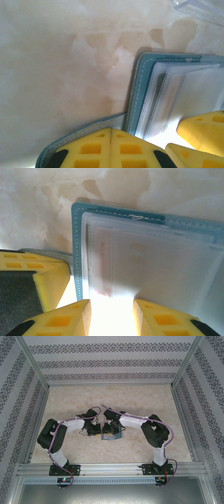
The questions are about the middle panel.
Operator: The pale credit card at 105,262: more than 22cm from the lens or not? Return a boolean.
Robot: false
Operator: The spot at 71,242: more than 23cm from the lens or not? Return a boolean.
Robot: false
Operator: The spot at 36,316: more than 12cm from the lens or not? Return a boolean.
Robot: false
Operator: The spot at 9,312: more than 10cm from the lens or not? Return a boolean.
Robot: false
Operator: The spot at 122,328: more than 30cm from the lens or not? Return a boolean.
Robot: false
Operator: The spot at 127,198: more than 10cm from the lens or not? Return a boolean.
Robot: false
